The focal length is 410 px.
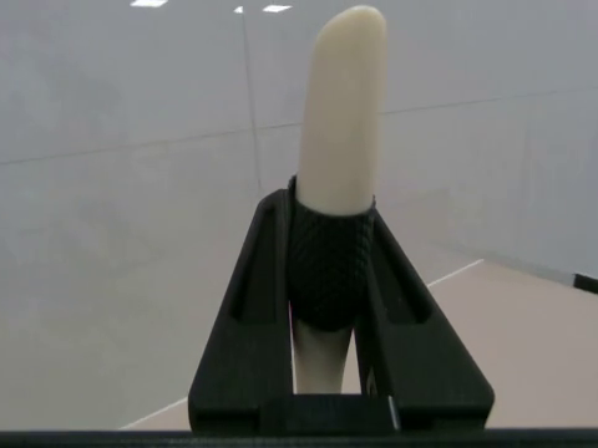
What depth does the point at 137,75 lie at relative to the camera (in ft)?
1.530

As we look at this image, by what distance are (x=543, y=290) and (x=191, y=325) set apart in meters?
0.707

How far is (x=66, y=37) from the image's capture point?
0.417 metres

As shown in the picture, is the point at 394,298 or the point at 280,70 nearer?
the point at 394,298

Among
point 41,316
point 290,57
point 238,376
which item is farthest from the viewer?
point 290,57

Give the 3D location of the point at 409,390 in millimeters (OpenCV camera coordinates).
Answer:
(17, 26, 64)

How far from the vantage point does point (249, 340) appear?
7.2 cm

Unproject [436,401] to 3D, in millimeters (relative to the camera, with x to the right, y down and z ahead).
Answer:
(21, 27, 62)

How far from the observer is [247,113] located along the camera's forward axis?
560 millimetres

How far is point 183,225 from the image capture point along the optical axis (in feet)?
1.761

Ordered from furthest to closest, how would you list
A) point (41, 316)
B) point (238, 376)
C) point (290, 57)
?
1. point (290, 57)
2. point (41, 316)
3. point (238, 376)

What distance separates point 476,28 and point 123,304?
0.752 m

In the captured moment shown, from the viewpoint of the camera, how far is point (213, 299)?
0.583 metres

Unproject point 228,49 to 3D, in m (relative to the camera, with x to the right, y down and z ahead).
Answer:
(-0.092, -0.226, 0.524)

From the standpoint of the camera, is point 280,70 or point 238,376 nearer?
point 238,376

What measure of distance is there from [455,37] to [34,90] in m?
0.662

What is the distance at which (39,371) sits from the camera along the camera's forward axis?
464 mm

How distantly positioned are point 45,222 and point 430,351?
480 millimetres

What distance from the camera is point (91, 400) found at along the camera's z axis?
50.8cm

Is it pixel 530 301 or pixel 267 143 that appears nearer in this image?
pixel 267 143

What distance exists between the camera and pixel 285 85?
1.925 feet

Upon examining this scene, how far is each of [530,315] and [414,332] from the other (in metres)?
0.814

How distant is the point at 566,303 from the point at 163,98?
0.817 meters
